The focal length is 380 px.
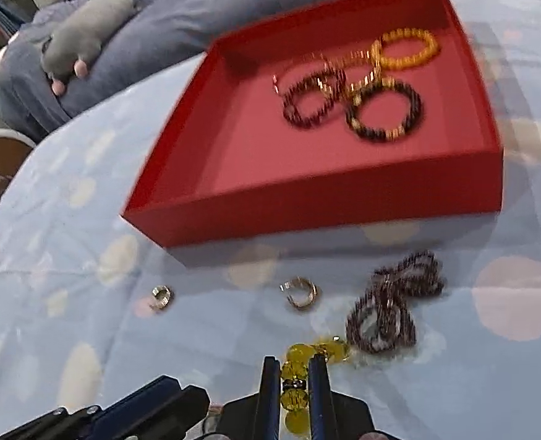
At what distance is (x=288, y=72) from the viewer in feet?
1.206

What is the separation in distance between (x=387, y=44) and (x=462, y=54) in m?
0.083

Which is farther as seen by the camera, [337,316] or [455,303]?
[337,316]

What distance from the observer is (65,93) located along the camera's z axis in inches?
44.43

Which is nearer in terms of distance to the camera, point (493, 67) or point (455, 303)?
point (455, 303)

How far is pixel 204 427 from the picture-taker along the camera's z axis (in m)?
0.179

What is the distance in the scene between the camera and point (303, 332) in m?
0.199

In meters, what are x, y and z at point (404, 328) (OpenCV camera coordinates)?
(0.064, 0.051, 0.169)

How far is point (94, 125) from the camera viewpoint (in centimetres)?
57.0

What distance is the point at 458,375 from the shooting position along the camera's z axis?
14.8 cm

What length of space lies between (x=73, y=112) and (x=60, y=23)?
482mm

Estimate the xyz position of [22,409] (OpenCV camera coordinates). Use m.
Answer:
(-0.243, 0.169, 0.276)

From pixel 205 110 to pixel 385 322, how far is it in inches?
10.60

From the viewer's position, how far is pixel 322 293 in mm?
208

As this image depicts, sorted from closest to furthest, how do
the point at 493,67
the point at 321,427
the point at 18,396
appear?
the point at 321,427 < the point at 493,67 < the point at 18,396

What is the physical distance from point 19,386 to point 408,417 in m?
0.358

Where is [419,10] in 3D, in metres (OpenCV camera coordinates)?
(0.135, -0.204, 0.305)

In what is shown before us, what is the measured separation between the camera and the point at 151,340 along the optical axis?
0.809 feet

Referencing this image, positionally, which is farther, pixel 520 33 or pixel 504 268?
pixel 520 33

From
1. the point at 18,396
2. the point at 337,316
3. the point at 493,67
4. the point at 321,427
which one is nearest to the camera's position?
the point at 321,427

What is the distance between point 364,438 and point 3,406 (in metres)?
0.403

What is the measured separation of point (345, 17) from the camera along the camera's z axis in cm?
33.5
